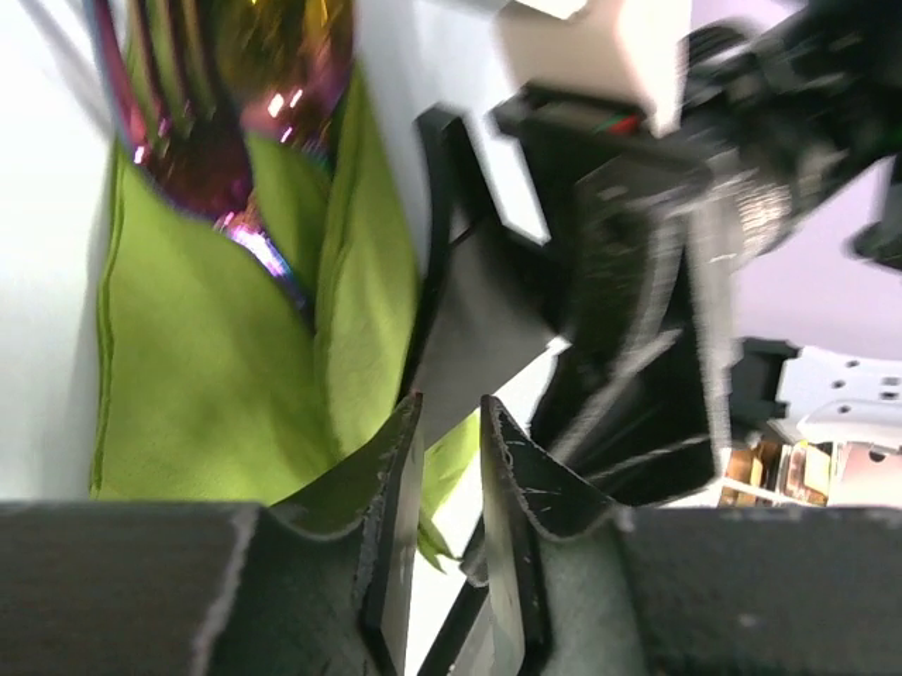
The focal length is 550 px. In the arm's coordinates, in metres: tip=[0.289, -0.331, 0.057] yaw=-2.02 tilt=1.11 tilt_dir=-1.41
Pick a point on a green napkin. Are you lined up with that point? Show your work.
Green napkin: pixel (227, 404)
Where the gripper would land, going straight down: (344, 380)
Error right in the picture ≈ -0.034 m
Error up in the picture ≈ 0.005 m, ignoring height (the point only appears below the landing spot because of the viewpoint)
Picture right, in the arm's axes = (cos(yaw), sin(yaw)) = (cos(-2.02), sin(-2.02)) = (-0.434, -0.901)
Picture up, in the arm's axes = (-sin(yaw), cos(yaw)) = (0.901, -0.434)
Move = error right × picture right + error up × picture up = -0.034 × (-0.434, -0.901) + 0.005 × (0.901, -0.434) = (0.019, 0.028) m
New position = tip + move = (0.289, -0.331) + (0.019, 0.028) = (0.308, -0.303) m
Distance to move = √(0.019² + 0.028²) = 0.034 m
Lined up (within 0.02 m)? 0.034 ≥ 0.02, so no
